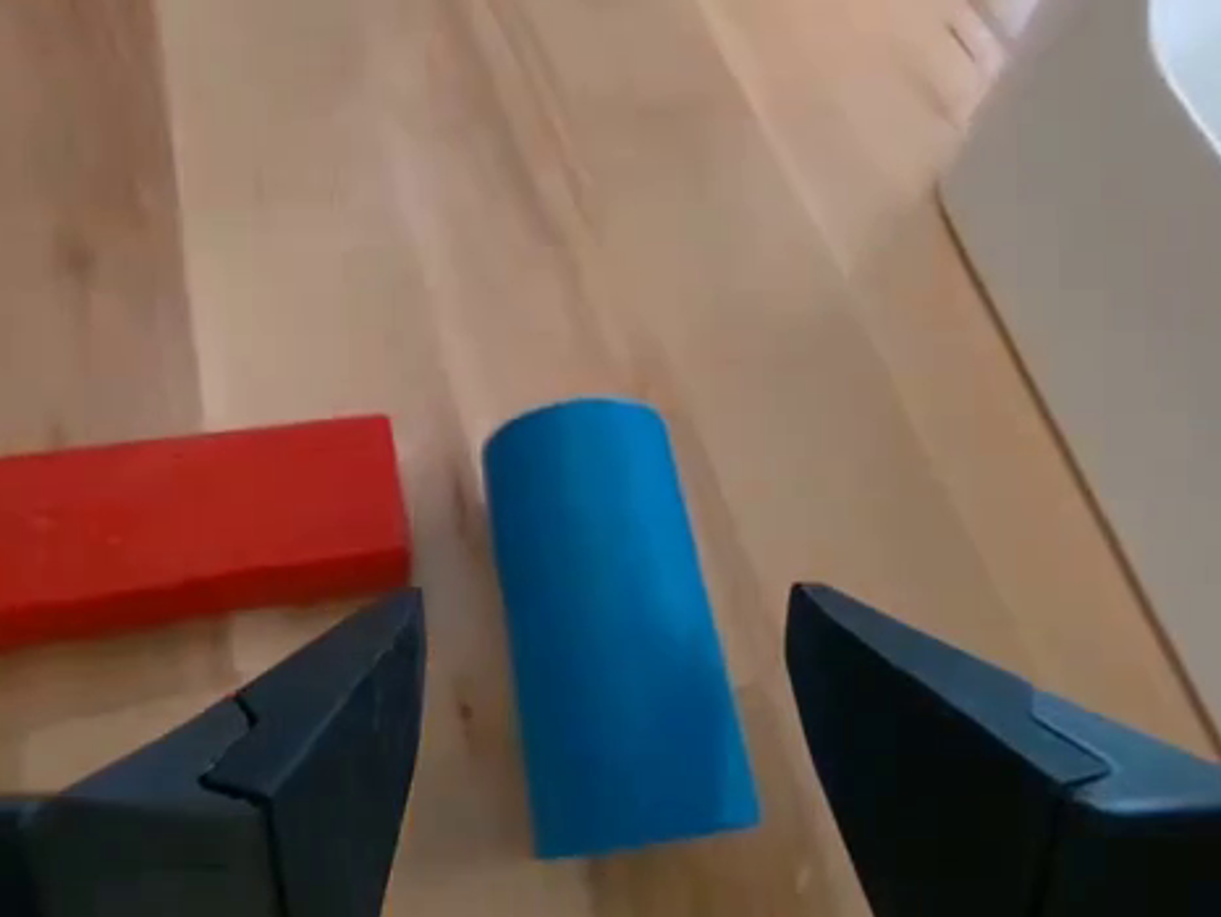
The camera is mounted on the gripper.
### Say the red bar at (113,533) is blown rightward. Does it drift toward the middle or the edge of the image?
the middle

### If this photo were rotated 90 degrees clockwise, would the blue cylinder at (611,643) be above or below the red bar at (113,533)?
below

